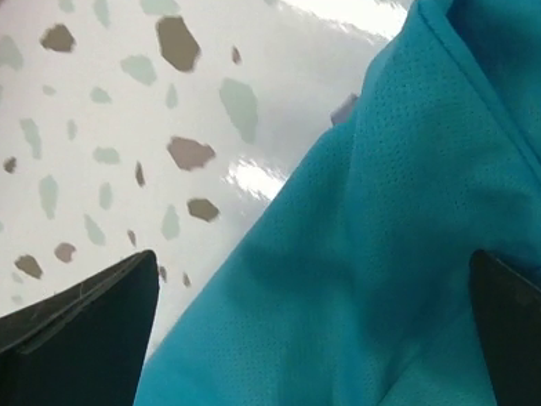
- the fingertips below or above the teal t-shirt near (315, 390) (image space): above
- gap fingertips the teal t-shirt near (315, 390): 44mm
